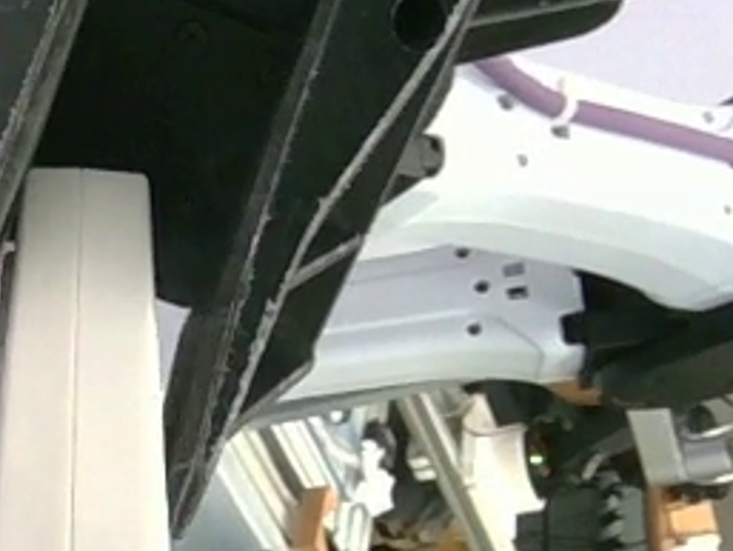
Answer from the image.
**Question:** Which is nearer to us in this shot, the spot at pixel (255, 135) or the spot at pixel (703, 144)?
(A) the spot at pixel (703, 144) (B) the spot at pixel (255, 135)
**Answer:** B

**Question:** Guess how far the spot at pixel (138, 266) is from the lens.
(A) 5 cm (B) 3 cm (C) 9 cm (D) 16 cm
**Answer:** D

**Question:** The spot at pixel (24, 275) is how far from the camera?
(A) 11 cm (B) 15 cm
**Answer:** B

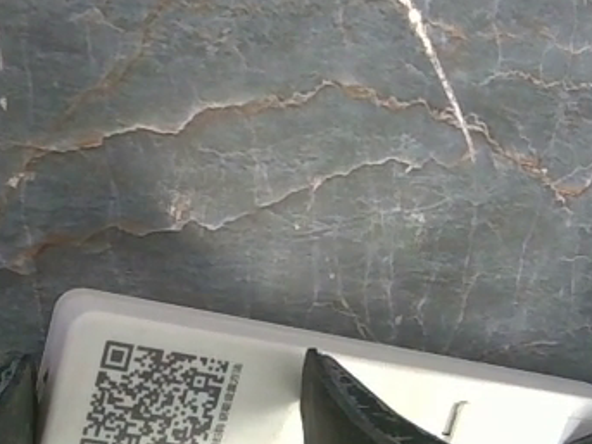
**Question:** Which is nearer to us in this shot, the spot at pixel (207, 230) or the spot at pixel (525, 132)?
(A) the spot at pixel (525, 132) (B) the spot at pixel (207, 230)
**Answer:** B

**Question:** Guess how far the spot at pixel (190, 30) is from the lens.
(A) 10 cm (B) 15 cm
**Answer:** B

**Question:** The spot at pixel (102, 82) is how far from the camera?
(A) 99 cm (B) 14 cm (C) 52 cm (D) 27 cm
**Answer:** B

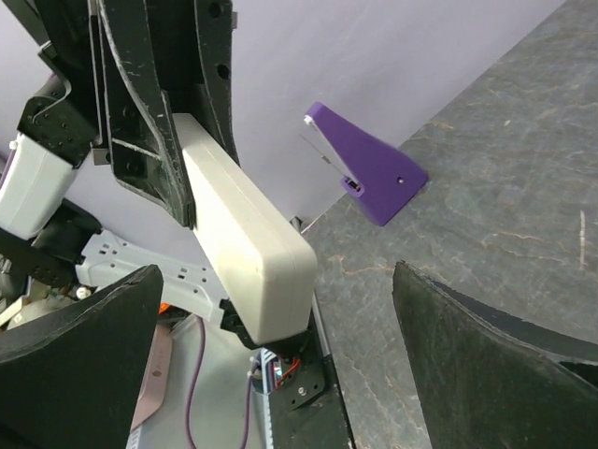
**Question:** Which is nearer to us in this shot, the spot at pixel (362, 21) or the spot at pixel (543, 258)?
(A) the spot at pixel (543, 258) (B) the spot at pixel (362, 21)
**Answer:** A

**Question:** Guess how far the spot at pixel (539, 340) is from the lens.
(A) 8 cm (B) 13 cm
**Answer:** A

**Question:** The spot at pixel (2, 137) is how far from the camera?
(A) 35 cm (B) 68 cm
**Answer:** B

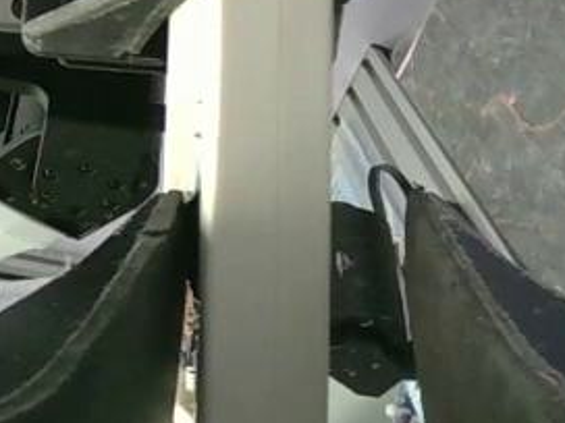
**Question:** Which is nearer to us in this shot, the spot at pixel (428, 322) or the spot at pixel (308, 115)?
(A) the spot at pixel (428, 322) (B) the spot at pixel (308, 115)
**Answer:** A

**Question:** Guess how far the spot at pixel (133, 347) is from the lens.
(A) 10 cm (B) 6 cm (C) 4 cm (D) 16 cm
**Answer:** A

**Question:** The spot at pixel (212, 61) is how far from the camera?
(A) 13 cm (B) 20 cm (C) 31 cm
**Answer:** A

